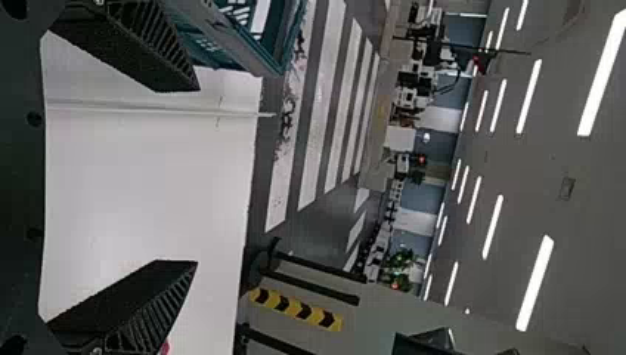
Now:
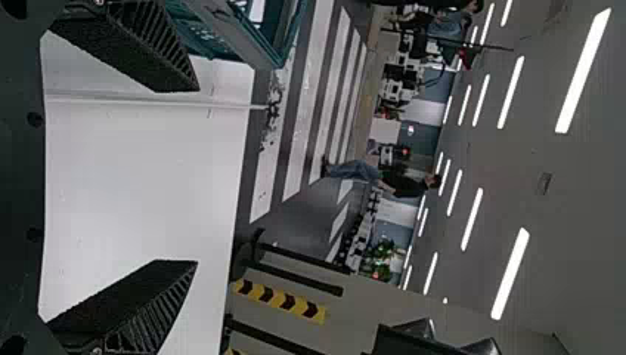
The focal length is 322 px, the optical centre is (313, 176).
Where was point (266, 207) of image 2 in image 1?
[282, 216]
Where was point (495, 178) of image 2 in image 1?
[515, 184]
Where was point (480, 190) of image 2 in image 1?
[500, 196]
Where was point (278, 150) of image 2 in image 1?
[292, 159]
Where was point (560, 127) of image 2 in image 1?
[582, 131]
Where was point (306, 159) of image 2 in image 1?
[320, 167]
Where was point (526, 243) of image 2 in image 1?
[551, 250]
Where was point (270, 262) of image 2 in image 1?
[286, 271]
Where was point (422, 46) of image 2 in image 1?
[436, 53]
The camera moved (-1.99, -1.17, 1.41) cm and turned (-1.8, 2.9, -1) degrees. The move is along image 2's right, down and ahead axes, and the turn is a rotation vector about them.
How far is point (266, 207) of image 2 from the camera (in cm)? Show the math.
In image 1: (282, 216)
Lens distortion: small
With the camera's turn undone = (282, 216) rotated by (1.8, -2.9, 1) degrees = (265, 205)
Parallax in y = 205 - 207 = -2 px, too small to triangulate
Estimated depth ~ 300.6 cm
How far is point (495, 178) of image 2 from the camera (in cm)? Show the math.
In image 1: (515, 184)
Lens distortion: small
With the camera's turn undone = (515, 184) rotated by (1.8, -2.9, 1) degrees = (493, 177)
Parallax in x = 493 - 495 = -2 px, too small to triangulate
Estimated depth ~ 539.1 cm
